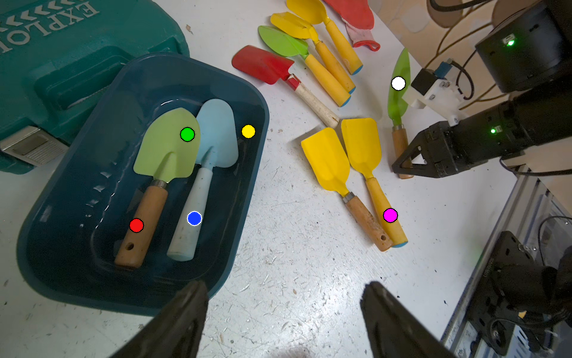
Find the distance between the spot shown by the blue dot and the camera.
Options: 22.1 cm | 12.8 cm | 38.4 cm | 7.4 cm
22.1 cm
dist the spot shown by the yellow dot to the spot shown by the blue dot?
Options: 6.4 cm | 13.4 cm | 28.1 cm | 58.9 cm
13.4 cm
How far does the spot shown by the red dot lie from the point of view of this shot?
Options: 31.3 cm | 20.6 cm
20.6 cm
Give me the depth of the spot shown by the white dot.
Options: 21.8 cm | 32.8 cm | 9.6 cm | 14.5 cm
32.8 cm
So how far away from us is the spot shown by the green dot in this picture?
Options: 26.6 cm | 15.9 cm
26.6 cm
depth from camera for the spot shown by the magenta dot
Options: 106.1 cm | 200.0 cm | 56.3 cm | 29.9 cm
29.9 cm
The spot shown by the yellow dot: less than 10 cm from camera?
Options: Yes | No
No
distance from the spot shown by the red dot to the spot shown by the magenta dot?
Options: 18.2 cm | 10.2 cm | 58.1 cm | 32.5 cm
32.5 cm
